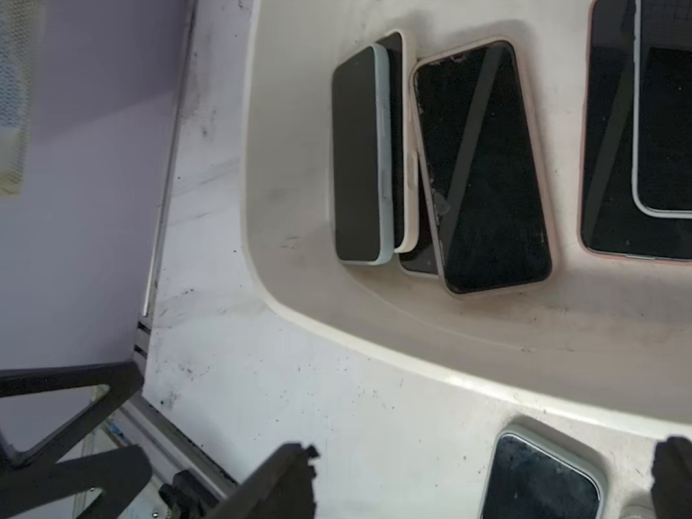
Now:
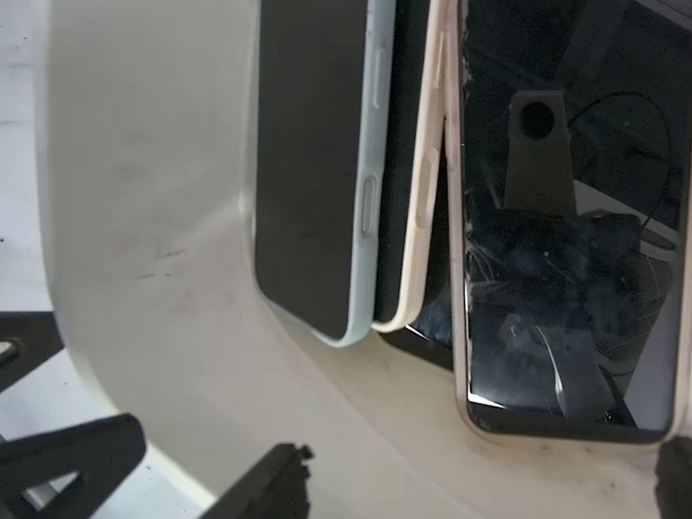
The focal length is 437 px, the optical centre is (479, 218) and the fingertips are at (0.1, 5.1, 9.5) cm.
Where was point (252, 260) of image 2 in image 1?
[334, 242]
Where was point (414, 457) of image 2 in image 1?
[423, 317]
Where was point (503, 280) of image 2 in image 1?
[451, 204]
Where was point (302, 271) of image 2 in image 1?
[357, 229]
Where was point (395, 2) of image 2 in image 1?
[389, 87]
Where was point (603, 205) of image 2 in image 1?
[492, 157]
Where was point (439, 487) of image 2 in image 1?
[436, 324]
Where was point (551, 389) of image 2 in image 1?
[486, 259]
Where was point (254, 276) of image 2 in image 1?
[335, 252]
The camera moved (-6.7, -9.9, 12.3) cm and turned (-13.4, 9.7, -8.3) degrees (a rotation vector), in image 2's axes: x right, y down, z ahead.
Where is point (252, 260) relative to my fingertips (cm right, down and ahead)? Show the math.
Same point in image 1: (334, 242)
Lens distortion: small
Corrected for the turn = (334, 242) rotated by (13.4, -9.7, 8.3) degrees = (247, 108)
Parallax in y = 108 - 260 = -152 px
Pixels from centre = 108 - 218 = -110 px
Depth = (focal length * move down - pixels from centre * move ahead) / parallax = (437 * (-9.9) - (-110) * 12.3) / (-152) = (-4326.3 - (-1353)) / (-152) = -2973.3 / (-152) = 19.6 cm
Right of the camera = (x - centre x) * depth / focal length = (252 - 479) * 19.6 / 437 = -10.2 cm
Down from the camera = (y - centre y) * depth / focal length = (260 - 218) * 19.6 / 437 = 1.9 cm
From the fingertips = (right, down, depth) - fingertips = (-10.2, 1.9, 19.6) - (0.1, 5.1, 9.5) = (-10.3, -3.2, 10.1) cm
Is that point where the fingertips would close? no
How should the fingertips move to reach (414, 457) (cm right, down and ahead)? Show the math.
Same point in image 1: (423, 317)
Lens distortion: small
Corrected for the turn = (423, 317) rotated by (13.4, -9.7, 8.3) degrees = (341, 200)
Parallax in y = 200 - 457 = -257 px
Pixels from centre = 200 - 218 = -18 px
Depth = (focal length * move down - pixels from centre * move ahead) / parallax = (437 * (-9.9) - (-18) * 12.3) / (-257) = (-4326.3 - (-221.4)) / (-257) = -4104.9 / (-257) = 16.0 cm
Right of the camera: about -2.4 cm
Down from the camera: about 8.2 cm
From the fingertips = (right, down, depth) - fingertips = (-2.4, 8.2, 16.0) - (0.1, 5.1, 9.5) = (-2.5, 3.1, 6.5) cm
Is that point where the fingertips would close? no
